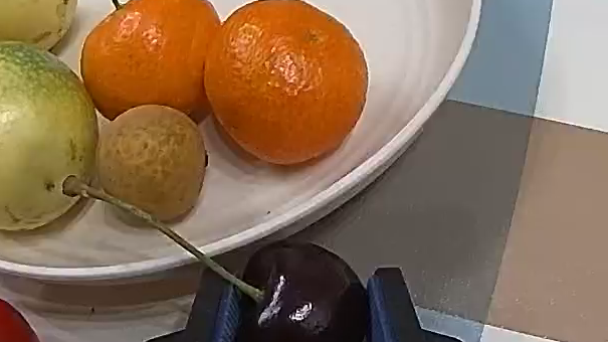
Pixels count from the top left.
Prompt: Scrolling through this picture from its lower end, which of the dark purple fruit at (312, 320) or the small brown fruit at (150, 152) do you come across first?
Response: the dark purple fruit

Prompt: If the image were rotated by 180 degrees, would the small brown fruit at (150, 152) lie to the left or right of the dark purple fruit at (312, 320)?
Response: right

Prompt: If the robot must leave behind whichever item appears nearer the top of the photo, which of the dark purple fruit at (312, 320) or the small brown fruit at (150, 152) does it take?
Response: the dark purple fruit

Prompt: If the image were cropped to keep only x < width / 2, would the small brown fruit at (150, 152) be cut out?
Response: no

